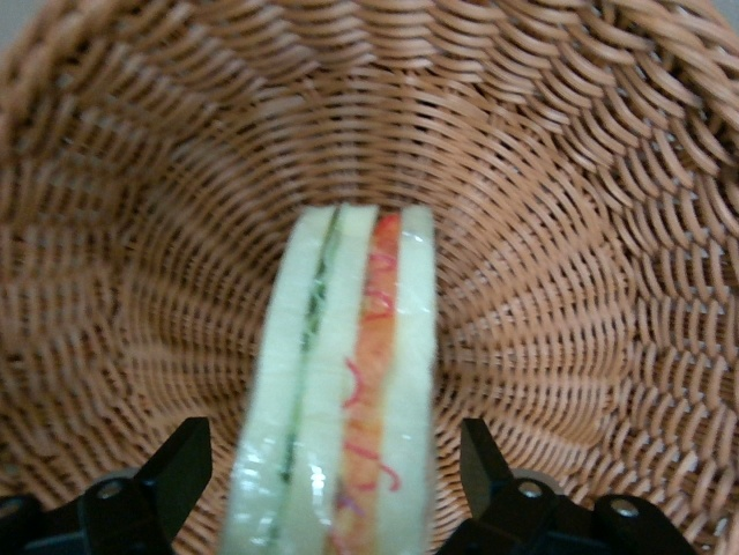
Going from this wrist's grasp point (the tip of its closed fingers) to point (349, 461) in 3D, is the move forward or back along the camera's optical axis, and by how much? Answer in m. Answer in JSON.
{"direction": "back", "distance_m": 0.047}

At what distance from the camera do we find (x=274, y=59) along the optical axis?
0.490 feet

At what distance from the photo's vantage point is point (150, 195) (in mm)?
176

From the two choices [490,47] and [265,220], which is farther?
[265,220]

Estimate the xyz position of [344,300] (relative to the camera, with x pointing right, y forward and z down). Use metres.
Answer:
(-0.009, 0.138, 0.005)

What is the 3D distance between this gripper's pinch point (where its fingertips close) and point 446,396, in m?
0.05

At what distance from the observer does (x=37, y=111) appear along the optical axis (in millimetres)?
133

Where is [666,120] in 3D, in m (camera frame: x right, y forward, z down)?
(0.088, 0.134, -0.049)

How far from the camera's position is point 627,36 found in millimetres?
122

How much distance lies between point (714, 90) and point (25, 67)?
7.41 inches

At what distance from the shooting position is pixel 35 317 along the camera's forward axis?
16.8cm

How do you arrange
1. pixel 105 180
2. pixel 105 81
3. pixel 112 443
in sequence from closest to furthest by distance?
pixel 105 81, pixel 105 180, pixel 112 443

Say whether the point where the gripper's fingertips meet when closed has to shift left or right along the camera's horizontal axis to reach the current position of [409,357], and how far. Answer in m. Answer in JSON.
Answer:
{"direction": "right", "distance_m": 0.023}

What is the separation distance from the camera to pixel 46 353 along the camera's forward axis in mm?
174

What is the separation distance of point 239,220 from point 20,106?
0.07m

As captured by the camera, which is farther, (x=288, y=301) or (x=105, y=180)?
(x=105, y=180)

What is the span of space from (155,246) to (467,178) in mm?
127

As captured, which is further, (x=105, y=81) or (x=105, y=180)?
(x=105, y=180)

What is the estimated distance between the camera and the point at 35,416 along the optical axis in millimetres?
172

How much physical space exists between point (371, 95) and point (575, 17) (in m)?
0.07

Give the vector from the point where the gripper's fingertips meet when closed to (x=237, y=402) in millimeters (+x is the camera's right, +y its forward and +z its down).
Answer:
(-48, 34, 0)

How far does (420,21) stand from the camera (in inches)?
5.41

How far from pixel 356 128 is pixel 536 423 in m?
0.14

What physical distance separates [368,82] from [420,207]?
1.93 inches

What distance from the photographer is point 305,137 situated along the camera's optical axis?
0.17m

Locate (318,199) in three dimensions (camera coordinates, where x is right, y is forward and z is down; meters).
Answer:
(-0.021, 0.173, -0.032)

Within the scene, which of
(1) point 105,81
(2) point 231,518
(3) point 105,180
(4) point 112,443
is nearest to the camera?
(2) point 231,518
